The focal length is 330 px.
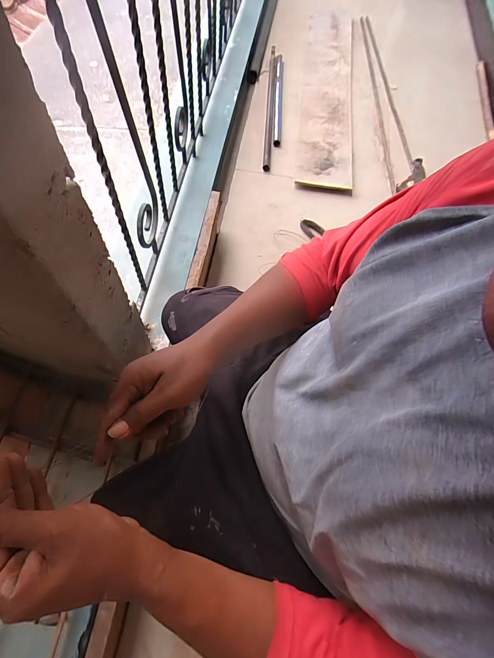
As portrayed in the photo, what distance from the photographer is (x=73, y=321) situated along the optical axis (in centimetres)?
40.4

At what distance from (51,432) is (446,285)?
0.721 metres

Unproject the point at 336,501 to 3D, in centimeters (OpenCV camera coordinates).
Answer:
(6.8, 13.5, 25.0)

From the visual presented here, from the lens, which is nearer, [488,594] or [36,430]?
[488,594]

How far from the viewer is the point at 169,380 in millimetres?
308

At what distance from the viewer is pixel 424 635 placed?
18.1cm

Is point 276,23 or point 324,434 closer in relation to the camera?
point 324,434

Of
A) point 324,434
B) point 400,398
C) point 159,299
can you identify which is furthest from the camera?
point 159,299

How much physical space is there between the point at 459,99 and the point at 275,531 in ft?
6.271

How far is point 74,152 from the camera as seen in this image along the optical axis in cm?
146.3

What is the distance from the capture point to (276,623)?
0.870 feet

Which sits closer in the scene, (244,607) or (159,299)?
(244,607)

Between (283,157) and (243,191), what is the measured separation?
21.8 centimetres

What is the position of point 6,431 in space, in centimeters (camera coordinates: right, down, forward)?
(-49.2, 21.2, 61.5)

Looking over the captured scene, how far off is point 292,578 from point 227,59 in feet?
5.226

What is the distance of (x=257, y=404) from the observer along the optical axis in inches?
18.17

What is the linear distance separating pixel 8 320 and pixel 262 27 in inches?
60.92

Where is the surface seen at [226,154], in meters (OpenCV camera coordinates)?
(-0.080, -0.605, 1.193)

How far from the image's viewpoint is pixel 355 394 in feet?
0.960

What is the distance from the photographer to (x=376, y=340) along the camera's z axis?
0.269 meters

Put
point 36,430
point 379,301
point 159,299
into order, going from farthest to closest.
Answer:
point 159,299 > point 36,430 > point 379,301

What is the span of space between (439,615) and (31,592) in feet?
0.817

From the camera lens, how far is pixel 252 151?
129.3cm
